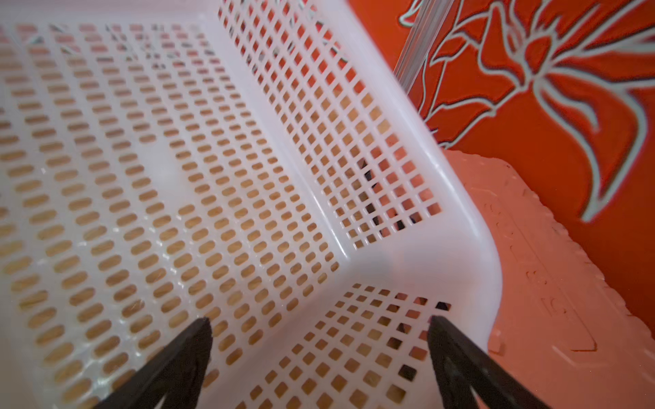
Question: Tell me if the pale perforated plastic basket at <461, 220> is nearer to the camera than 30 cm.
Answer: Yes

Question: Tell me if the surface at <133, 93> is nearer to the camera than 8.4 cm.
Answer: No

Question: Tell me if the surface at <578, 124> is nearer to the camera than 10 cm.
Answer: No

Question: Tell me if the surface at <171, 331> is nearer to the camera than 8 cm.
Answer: No

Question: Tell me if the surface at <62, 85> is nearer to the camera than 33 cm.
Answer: Yes

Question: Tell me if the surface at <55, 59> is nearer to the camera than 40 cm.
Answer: Yes

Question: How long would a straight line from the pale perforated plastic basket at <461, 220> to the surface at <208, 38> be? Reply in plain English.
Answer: The distance is about 28.5 cm.

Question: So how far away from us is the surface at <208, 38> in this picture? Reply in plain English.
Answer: It's about 24.1 cm away.

